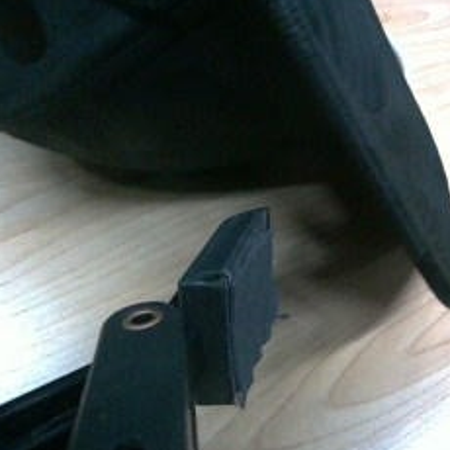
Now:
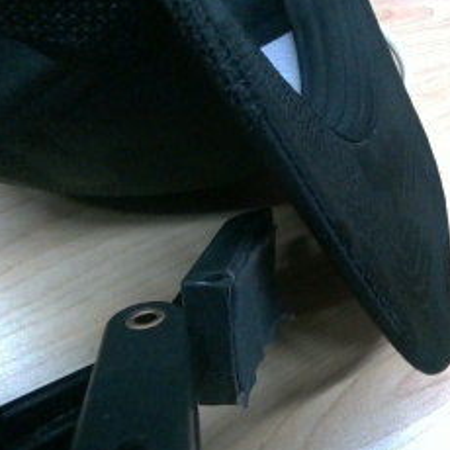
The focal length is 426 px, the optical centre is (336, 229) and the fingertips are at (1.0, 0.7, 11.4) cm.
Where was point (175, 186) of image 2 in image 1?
[208, 159]
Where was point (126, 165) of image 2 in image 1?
[172, 132]
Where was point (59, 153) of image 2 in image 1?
[122, 112]
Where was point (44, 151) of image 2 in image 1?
[109, 110]
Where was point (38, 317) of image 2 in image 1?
[81, 283]
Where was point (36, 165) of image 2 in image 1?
[100, 124]
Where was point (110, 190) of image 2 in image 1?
[150, 163]
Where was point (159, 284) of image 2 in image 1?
[188, 255]
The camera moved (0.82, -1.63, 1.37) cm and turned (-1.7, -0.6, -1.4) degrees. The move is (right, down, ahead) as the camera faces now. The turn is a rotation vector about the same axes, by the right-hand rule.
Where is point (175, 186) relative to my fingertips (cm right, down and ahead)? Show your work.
In image 1: (208, 159)
Lens distortion: small
Without the rotation = (208, 159) rotated by (1.7, 0.6, 1.4) degrees = (214, 143)
Shift in y = 143 - 186 = -43 px
Pixels from centre = 143 - 229 = -86 px
Depth = (focal length * move down - pixels from centre * move ahead) / shift = (426 * (-1.63) - (-86) * 1.37) / (-43) = (-694.38 - (-117.82)) / (-43) = -576.56 / (-43) = 13.4 cm
Right of the camera = (x - centre x) * depth / focal length = (175 - 336) * 13.4 / 426 = -5.1 cm
Down from the camera = (y - centre y) * depth / focal length = (186 - 229) * 13.4 / 426 = -1.4 cm
From the fingertips = (right, down, depth) - fingertips = (-5.1, -1.4, 13.4) - (1.0, 0.7, 11.4) = (-6.1, -2.1, 2.0) cm
Between the fingers? no
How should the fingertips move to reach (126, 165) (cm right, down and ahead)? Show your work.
In image 1: (172, 132)
Lens distortion: small
Without the rotation = (172, 132) rotated by (1.7, 0.6, 1.4) degrees = (178, 115)
Shift in x = 178 - 126 = 52 px
Pixels from centre = 178 - 336 = -158 px
Depth = (focal length * move right - pixels from centre * move ahead) / shift = (426 * 0.82 - (-158) * 1.37) / 52 = (349.32 - (-216.46)) / 52 = 565.78 / 52 = 10.9 cm
Right of the camera = (x - centre x) * depth / focal length = (126 - 336) * 10.9 / 426 = -5.4 cm
Down from the camera = (y - centre y) * depth / focal length = (165 - 229) * 10.9 / 426 = -1.6 cm
From the fingertips = (right, down, depth) - fingertips = (-5.4, -1.6, 10.9) - (1.0, 0.7, 11.4) = (-6.4, -2.3, -0.5) cm
Between the fingers? no
